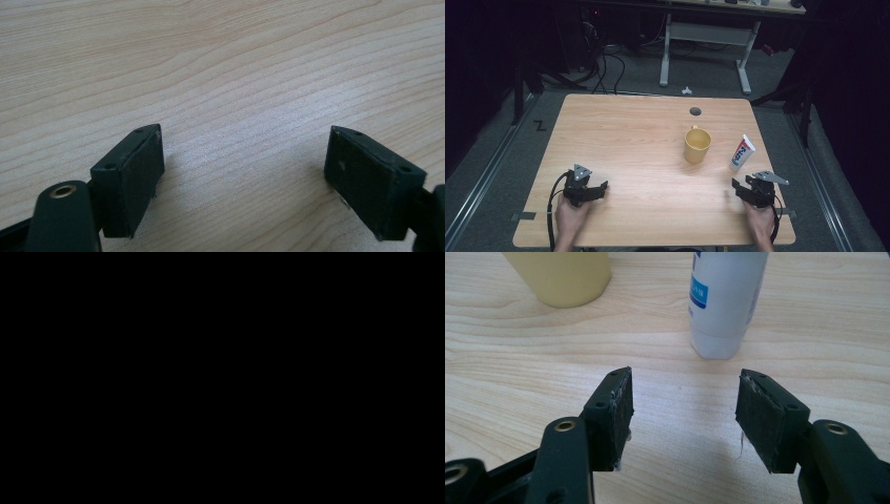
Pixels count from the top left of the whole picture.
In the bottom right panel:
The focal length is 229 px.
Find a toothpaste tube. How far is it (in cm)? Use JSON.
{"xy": [723, 299], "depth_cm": 11.1}
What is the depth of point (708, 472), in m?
0.12
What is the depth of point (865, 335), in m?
0.16
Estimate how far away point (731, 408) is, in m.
0.14
